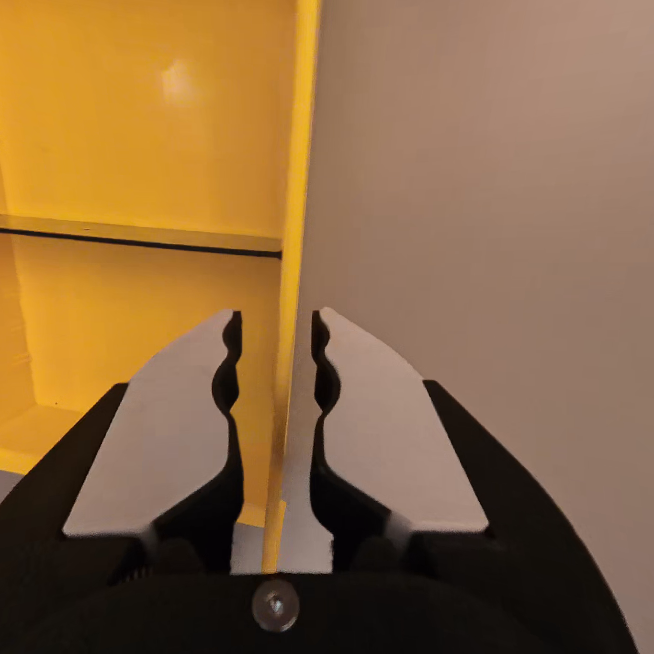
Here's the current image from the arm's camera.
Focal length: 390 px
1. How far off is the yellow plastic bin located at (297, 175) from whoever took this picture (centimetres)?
10.6 centimetres
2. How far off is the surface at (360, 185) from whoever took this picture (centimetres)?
20.1 centimetres
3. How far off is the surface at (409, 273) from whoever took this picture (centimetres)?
21.1 centimetres
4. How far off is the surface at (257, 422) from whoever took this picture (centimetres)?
24.0 centimetres
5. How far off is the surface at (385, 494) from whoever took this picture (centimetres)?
7.0 centimetres
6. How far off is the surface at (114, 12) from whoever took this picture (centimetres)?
18.6 centimetres
